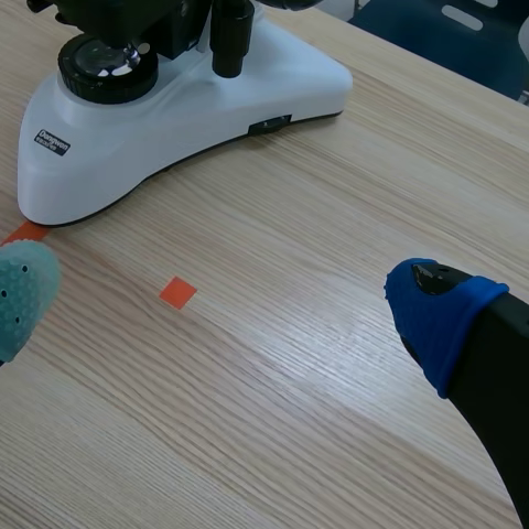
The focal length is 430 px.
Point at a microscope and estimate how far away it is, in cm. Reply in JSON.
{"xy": [162, 82], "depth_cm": 29.8}
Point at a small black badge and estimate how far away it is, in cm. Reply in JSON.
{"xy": [44, 138], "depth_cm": 28.2}
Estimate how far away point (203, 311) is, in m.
0.299
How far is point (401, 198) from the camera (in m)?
0.372
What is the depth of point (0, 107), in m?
0.361
